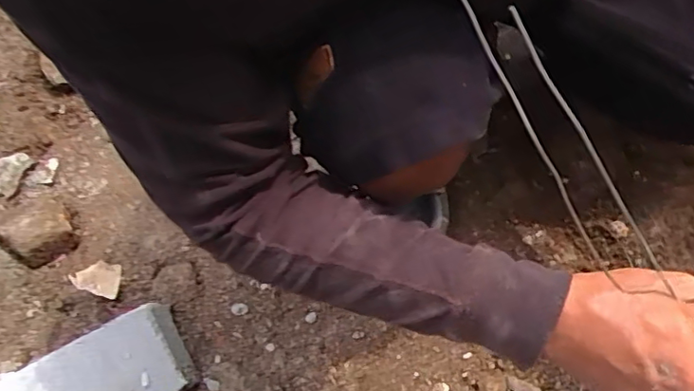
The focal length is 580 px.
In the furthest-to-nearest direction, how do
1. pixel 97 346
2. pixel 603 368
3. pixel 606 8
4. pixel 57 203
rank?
pixel 57 203 > pixel 97 346 > pixel 606 8 > pixel 603 368

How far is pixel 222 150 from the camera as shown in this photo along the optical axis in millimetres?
316

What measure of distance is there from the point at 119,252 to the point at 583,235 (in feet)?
1.785

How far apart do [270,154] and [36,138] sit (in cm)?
58.3

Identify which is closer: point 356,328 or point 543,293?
point 543,293

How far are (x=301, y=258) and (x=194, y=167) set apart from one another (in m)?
0.080

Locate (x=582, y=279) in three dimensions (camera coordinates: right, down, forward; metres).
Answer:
(0.124, 0.044, 0.299)

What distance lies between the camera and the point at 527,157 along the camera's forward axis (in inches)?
26.42

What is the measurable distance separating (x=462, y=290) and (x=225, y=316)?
0.414m

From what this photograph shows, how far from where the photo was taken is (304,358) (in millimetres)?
632

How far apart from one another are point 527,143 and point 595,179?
0.087m

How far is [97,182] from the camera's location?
75.1 centimetres

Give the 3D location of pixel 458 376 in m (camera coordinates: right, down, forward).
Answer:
(0.119, 0.193, 0.605)

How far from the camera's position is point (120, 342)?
588 millimetres

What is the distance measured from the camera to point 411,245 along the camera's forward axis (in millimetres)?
328

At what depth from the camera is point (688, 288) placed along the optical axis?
11.23 inches

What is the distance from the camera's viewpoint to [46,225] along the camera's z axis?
0.689 m

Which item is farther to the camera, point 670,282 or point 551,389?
point 551,389

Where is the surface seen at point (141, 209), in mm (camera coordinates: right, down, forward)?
(-256, 18, 726)

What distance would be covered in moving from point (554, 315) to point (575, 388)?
35.3cm

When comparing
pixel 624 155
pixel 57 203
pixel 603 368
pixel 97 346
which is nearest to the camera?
pixel 603 368

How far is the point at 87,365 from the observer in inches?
22.93

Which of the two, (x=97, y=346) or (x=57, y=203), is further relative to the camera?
(x=57, y=203)
